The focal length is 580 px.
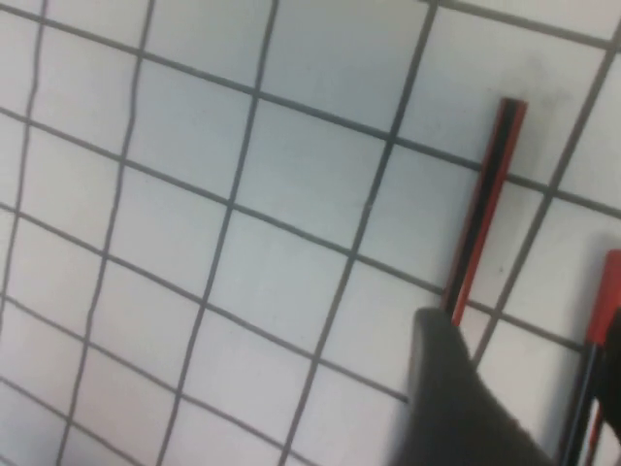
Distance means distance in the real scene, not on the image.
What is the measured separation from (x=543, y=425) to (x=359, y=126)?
105 mm

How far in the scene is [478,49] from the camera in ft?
0.534

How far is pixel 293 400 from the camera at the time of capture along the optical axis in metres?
0.209

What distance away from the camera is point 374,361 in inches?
7.60

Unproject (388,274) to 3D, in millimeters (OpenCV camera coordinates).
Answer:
(27, 11, 186)

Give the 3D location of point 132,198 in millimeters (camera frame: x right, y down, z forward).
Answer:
(-65, -16, 223)

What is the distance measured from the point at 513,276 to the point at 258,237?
0.084 meters

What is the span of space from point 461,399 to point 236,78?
148 mm

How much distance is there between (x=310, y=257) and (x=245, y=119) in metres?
0.051

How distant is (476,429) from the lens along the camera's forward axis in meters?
0.065

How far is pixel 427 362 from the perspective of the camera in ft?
0.285

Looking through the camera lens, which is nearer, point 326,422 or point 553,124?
point 553,124

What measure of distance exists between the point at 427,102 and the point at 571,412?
0.098 metres

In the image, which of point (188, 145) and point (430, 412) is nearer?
point (430, 412)

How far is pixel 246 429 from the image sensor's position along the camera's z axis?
0.219 m

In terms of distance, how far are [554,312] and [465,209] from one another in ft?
0.125

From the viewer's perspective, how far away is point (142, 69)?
0.690ft

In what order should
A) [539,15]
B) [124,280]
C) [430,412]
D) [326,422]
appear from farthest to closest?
[124,280], [326,422], [539,15], [430,412]

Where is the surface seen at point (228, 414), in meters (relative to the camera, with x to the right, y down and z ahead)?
(-0.028, 0.066, 0.221)

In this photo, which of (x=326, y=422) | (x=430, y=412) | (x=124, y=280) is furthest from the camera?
(x=124, y=280)

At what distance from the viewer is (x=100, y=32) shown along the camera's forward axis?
0.215 metres

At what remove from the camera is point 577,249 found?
0.162m

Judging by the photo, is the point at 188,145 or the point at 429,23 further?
the point at 188,145
